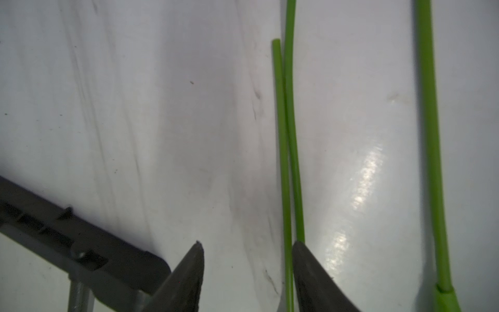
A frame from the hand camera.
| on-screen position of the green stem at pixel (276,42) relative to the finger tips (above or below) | above |
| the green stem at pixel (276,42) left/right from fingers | right: 1.7 cm |
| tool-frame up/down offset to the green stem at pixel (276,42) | up: 9.6 cm |
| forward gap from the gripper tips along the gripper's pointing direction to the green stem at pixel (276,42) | 5.7 cm |
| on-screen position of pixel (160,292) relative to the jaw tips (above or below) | below |
